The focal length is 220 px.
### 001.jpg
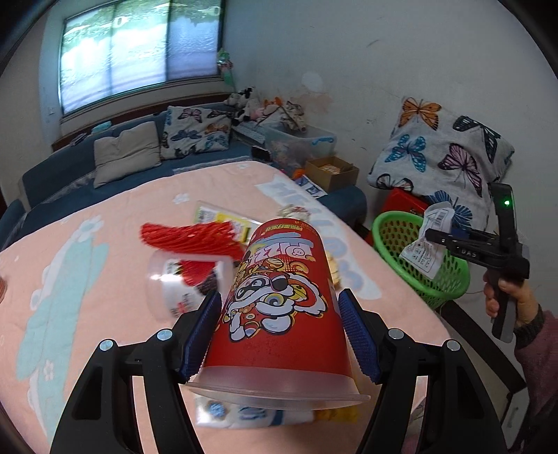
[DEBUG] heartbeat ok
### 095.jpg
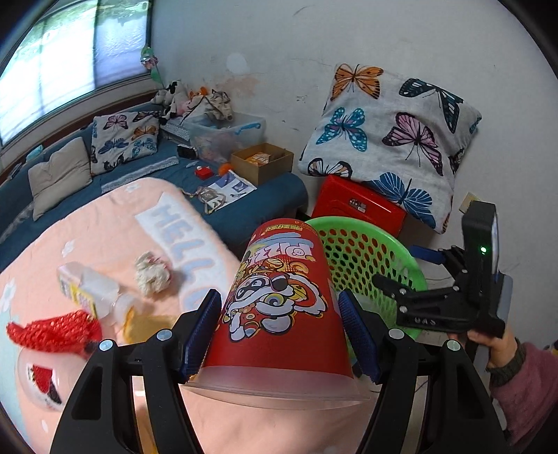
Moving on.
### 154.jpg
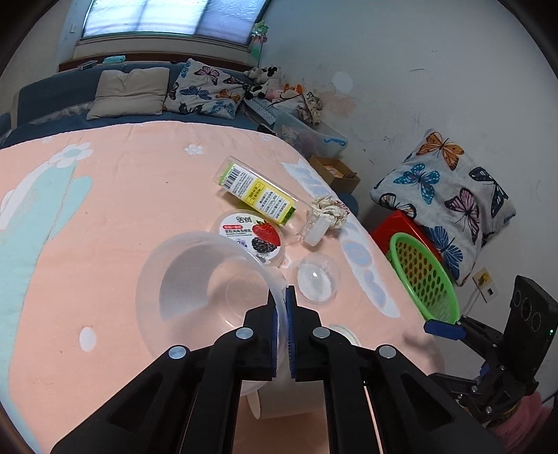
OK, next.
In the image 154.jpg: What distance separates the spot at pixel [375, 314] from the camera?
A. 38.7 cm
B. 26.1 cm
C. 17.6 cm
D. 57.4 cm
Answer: B.
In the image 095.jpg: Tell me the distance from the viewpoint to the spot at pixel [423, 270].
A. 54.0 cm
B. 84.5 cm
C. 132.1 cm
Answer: B.
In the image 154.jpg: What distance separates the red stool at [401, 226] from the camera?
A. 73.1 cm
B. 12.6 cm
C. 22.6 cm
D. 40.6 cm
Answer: A.
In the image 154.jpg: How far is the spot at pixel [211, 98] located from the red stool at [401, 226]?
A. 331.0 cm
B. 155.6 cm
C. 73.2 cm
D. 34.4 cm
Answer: B.
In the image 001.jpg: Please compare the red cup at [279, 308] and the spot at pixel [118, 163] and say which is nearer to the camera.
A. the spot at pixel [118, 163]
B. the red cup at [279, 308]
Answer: B.
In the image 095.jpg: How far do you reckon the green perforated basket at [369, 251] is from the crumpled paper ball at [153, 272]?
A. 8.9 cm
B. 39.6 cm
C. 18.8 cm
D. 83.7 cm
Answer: B.
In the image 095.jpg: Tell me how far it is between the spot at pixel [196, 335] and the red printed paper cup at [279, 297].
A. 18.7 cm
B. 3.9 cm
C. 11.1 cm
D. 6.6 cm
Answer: B.
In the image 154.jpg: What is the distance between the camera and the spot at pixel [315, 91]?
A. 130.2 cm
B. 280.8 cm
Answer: A.
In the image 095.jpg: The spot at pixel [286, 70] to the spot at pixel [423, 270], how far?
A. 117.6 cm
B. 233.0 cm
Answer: A.
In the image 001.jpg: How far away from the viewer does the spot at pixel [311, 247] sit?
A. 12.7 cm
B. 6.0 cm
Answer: A.
